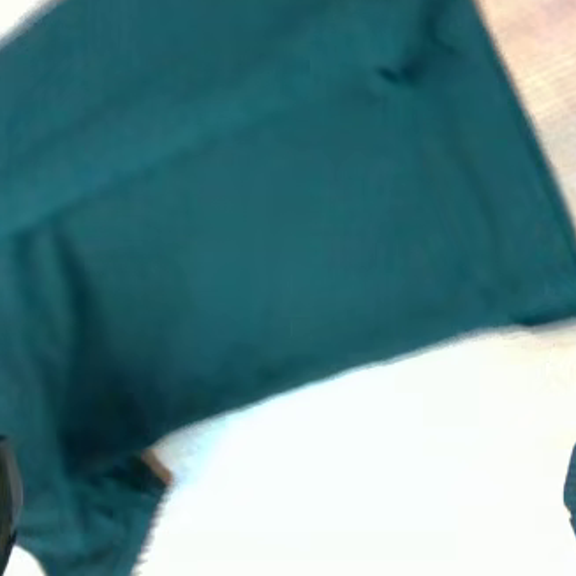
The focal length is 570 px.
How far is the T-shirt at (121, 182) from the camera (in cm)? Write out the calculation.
True span: about 28.2 cm
Opposite edges: (31, 22), (246, 403)
Span in the image = sqrt((246 - 31)^2 + (403 - 22)^2) = 437 px
Distance from the camera = focal length * true span / span in the image = 570 * 28.2 / 437 = 36.8 cm
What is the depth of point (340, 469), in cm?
36.4
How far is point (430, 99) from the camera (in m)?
0.30
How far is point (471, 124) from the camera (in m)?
0.30
